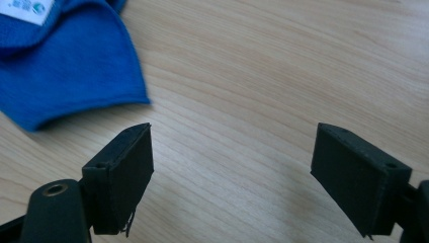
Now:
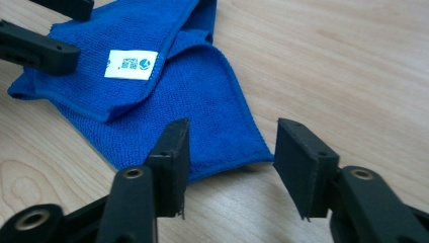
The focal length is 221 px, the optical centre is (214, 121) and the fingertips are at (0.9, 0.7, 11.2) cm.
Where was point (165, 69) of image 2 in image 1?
[61, 21]
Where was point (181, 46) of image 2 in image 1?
[78, 0]
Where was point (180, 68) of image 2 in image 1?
[76, 23]
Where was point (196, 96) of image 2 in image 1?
[90, 51]
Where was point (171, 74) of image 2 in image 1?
[67, 28]
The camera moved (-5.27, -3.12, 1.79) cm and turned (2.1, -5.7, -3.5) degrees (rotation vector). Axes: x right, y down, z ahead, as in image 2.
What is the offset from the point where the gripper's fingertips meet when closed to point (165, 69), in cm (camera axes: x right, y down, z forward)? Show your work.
In image 1: (61, 21)
Lens distortion: small
Corrected for the turn = (61, 21) rotated by (-2.1, 5.7, 3.5) degrees = (99, 28)
Shift in x = 99 - 165 = -66 px
Pixels from centre = 99 - 214 = -115 px
Depth = (focal length * move right - pixels from centre * move ahead) / shift = (221 * (-5.27) - (-115) * 1.79) / (-66) = (-1164.67 - (-205.85)) / (-66) = -958.82 / (-66) = 14.5 cm
Right of the camera = (x - centre x) * depth / focal length = (165 - 214) * 14.5 / 221 = -3.2 cm
Down from the camera = (y - centre y) * depth / focal length = (69 - 121) * 14.5 / 221 = -3.4 cm
Offset = (right, down, depth) - fingertips = (-3.2, -3.4, 14.5) - (0.9, 0.7, 11.2) = (-4.1, -4.1, 3.3) cm
Is that point where the fingertips would close? no
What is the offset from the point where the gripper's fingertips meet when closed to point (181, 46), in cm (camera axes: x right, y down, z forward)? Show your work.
In image 1: (78, 0)
Lens distortion: small
Corrected for the turn = (78, 0) rotated by (-2.1, 5.7, 3.5) degrees = (116, 9)
Shift in x = 116 - 181 = -65 px
Pixels from centre = 116 - 214 = -98 px
Depth = (focal length * move right - pixels from centre * move ahead) / shift = (221 * (-5.27) - (-98) * 1.79) / (-65) = (-1164.67 - (-175.42)) / (-65) = -989.25 / (-65) = 15.2 cm
Right of the camera = (x - centre x) * depth / focal length = (181 - 214) * 15.2 / 221 = -2.3 cm
Down from the camera = (y - centre y) * depth / focal length = (46 - 121) * 15.2 / 221 = -5.2 cm
Offset = (right, down, depth) - fingertips = (-2.3, -5.2, 15.2) - (0.9, 0.7, 11.2) = (-3.2, -5.9, 4.0) cm
Is that point where the fingertips would close? no
